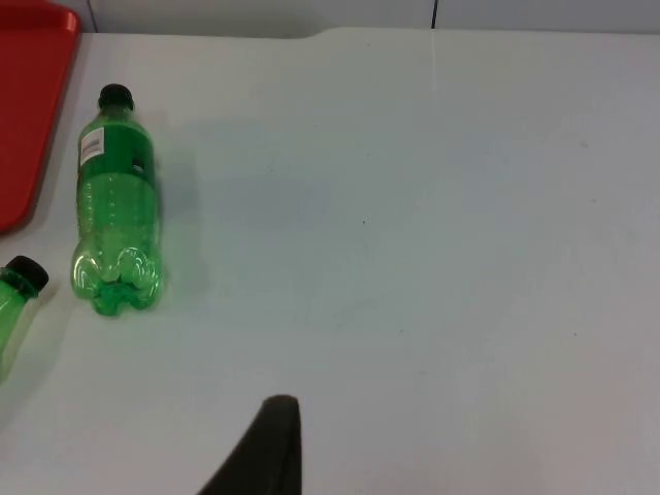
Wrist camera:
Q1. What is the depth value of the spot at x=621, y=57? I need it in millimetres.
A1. 689 millimetres

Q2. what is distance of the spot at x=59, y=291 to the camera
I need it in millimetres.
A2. 484 millimetres

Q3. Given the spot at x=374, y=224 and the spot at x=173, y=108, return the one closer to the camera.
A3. The spot at x=374, y=224

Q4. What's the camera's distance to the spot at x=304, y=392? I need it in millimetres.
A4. 430 millimetres

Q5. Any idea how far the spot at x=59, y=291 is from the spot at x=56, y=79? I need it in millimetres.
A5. 278 millimetres

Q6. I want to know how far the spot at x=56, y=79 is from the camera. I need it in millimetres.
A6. 650 millimetres

